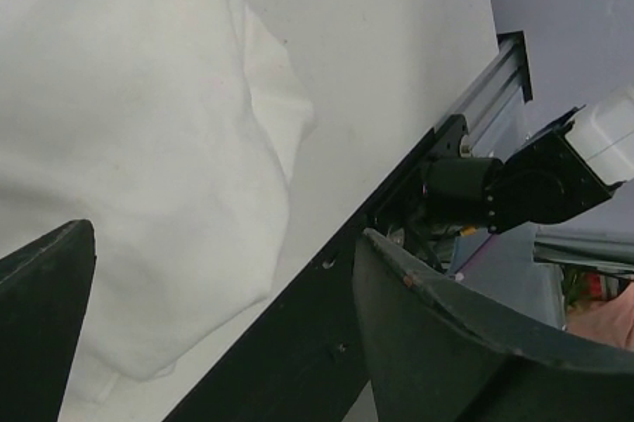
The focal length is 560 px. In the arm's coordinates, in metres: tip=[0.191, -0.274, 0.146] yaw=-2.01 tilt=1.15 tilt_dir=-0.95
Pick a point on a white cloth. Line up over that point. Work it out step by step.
White cloth: at (33, 51)
Going straight down, the gripper lands at: (12, 218)
Offset right in the image ≈ -0.010 m, ignoring height (the point only appears right of the landing spot because of the viewpoint)
Offset up in the image ≈ 0.066 m
Image right, in the arm's axes = (cos(yaw), sin(yaw)) = (cos(-2.01), sin(-2.01)) = (-0.425, -0.905)
Image up, in the arm's axes = (-sin(yaw), cos(yaw)) = (0.905, -0.425)
Move = offset right · image right + offset up · image up = -0.010 · (-0.425, -0.905) + 0.066 · (0.905, -0.425) = (0.064, -0.019) m
Goal = tip + move = (0.191, -0.274) + (0.064, -0.019) = (0.255, -0.293) m
Length of the move = √(0.064² + (-0.019)²) = 0.067 m
Lined up before moving (within 0.02 m)? 0.067 ≥ 0.02, so no
